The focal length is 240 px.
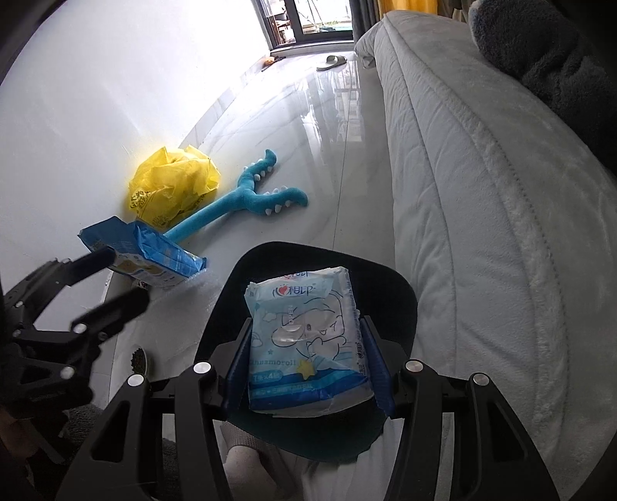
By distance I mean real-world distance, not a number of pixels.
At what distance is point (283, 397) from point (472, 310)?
108 millimetres

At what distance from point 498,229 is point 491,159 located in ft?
0.16

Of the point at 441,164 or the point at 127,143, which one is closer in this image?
the point at 441,164

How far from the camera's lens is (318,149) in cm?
75.6

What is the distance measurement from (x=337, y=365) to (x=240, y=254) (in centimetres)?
57.8

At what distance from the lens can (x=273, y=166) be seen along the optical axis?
76.0 cm

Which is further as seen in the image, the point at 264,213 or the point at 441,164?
the point at 264,213

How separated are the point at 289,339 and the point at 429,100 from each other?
0.26 metres

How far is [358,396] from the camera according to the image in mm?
86

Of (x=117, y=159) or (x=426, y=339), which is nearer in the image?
(x=426, y=339)

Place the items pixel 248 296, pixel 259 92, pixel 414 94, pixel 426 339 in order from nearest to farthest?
pixel 248 296 < pixel 426 339 < pixel 414 94 < pixel 259 92

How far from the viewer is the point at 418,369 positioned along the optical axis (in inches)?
2.80

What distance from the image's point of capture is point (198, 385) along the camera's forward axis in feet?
0.21

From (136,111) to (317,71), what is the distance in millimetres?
1046

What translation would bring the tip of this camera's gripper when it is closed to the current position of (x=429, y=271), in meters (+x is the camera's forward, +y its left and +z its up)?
(0.041, -0.095, 0.028)

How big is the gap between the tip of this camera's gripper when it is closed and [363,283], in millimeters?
138

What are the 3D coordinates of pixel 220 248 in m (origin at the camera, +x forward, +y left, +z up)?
(0.654, 0.254, 0.033)

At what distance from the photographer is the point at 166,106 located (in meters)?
0.71

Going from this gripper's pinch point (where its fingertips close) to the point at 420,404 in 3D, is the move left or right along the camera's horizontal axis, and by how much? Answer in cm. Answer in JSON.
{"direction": "right", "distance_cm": 3.3}

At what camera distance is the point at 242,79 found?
1.17 metres

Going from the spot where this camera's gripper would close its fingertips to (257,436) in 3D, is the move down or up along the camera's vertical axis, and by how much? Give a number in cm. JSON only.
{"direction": "down", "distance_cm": 14.6}

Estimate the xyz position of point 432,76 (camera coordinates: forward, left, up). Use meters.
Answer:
(0.178, -0.140, 0.207)

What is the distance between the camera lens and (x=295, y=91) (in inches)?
39.74

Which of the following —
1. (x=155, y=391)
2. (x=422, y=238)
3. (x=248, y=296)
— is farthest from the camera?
(x=422, y=238)

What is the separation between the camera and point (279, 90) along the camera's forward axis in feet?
3.48

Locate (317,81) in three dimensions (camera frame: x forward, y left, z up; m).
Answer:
(1.027, -0.053, 0.972)

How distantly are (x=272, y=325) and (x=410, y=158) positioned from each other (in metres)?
0.23
